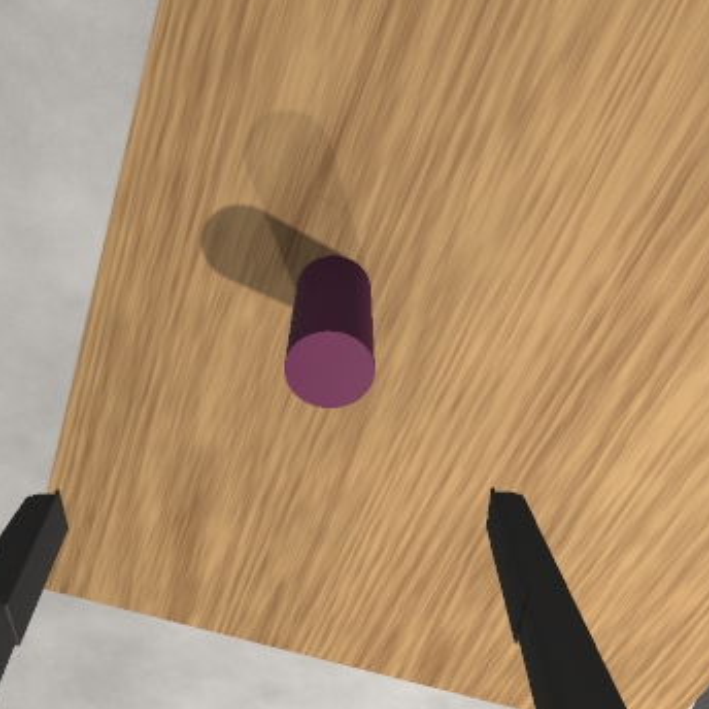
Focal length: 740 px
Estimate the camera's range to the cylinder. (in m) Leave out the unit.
0.237
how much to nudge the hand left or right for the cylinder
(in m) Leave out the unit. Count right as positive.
0.009
